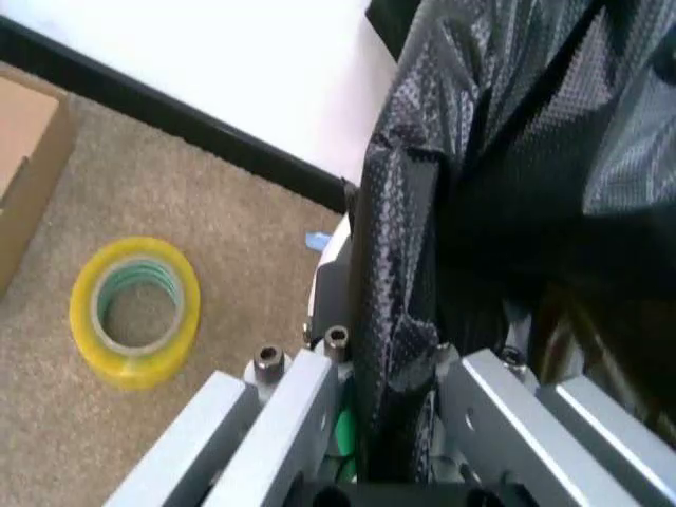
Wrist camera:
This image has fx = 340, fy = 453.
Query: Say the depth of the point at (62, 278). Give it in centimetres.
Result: 37.4 cm
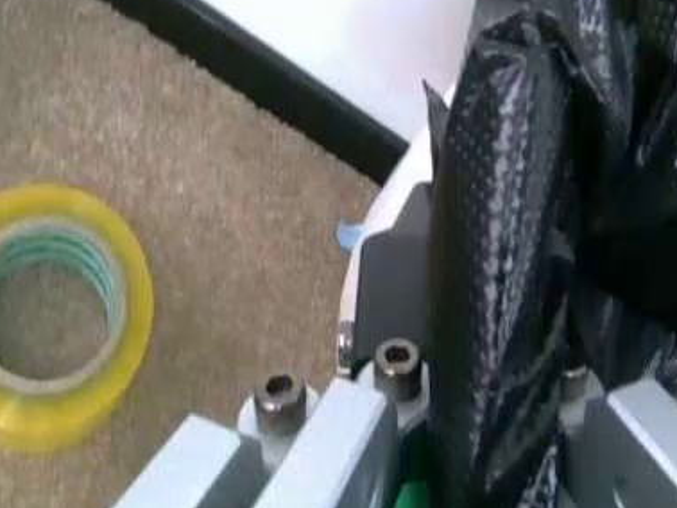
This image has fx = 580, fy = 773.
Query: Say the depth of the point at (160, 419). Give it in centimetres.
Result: 41.4 cm
